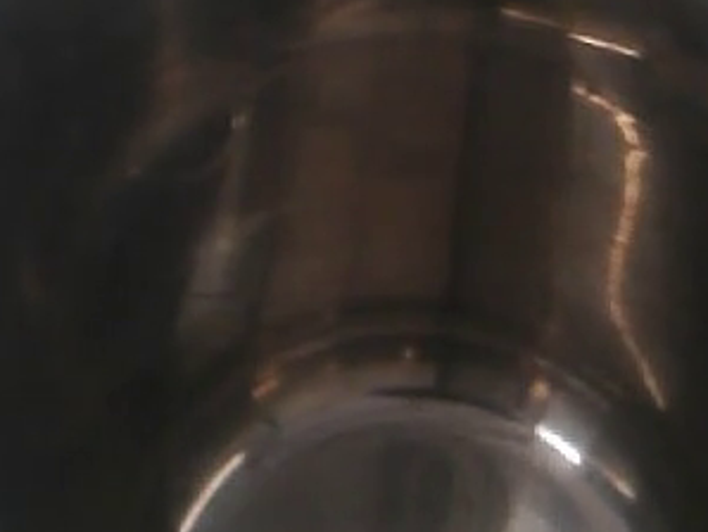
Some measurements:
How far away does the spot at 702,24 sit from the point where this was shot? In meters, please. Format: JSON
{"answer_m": 0.099}
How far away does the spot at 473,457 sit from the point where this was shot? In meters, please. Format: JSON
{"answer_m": 0.091}
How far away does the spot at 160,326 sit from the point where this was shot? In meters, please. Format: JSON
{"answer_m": 0.121}
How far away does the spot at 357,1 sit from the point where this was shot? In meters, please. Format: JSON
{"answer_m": 0.106}
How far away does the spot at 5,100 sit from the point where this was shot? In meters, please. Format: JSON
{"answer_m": 0.093}
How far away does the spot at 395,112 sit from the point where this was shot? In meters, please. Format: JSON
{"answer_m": 0.115}
